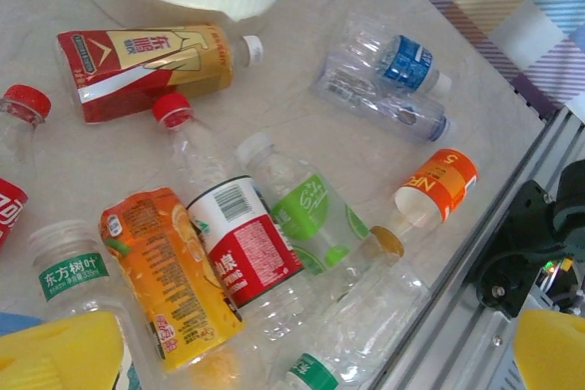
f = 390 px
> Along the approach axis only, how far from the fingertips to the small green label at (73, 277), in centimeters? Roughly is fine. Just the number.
14
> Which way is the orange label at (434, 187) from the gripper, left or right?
right
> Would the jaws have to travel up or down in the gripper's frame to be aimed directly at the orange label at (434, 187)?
down
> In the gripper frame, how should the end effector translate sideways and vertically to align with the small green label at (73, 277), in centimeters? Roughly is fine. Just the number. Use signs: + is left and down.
[+16, +10]
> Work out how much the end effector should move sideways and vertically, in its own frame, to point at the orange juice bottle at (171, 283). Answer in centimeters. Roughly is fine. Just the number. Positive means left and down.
[+10, +11]
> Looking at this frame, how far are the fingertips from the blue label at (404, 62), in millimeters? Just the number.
425
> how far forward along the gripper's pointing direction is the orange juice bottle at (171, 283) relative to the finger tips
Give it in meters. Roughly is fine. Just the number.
0.14
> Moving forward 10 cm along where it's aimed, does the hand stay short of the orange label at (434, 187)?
yes
